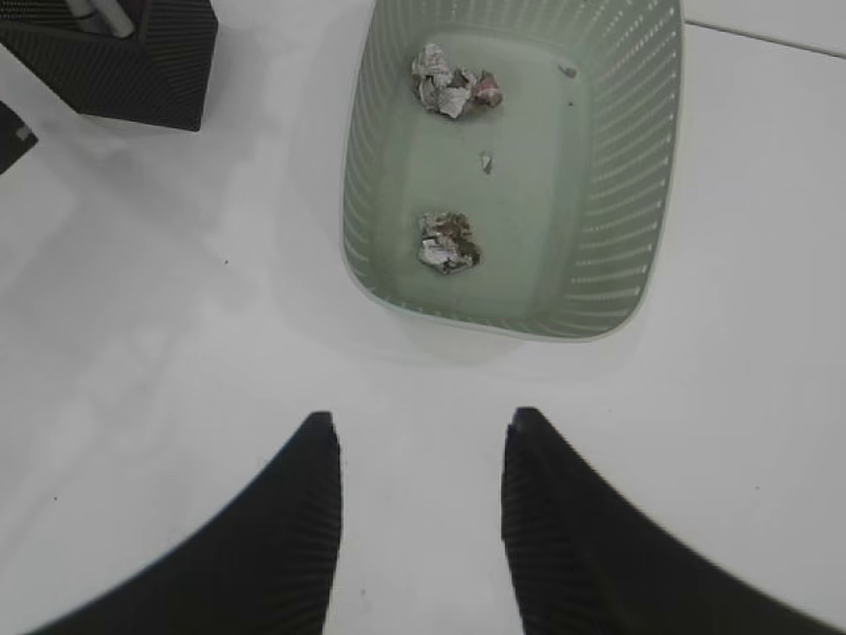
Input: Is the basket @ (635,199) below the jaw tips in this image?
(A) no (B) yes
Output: A
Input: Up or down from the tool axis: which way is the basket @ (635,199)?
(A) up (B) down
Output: B
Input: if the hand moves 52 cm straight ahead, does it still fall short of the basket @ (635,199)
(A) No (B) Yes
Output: A
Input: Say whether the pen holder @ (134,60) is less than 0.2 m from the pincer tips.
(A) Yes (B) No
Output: B
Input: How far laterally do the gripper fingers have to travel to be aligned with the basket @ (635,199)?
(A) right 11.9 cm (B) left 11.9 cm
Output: A
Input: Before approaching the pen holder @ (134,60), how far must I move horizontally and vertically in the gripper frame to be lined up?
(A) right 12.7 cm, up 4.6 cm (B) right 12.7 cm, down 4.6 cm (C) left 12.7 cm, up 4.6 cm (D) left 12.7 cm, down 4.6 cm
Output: C
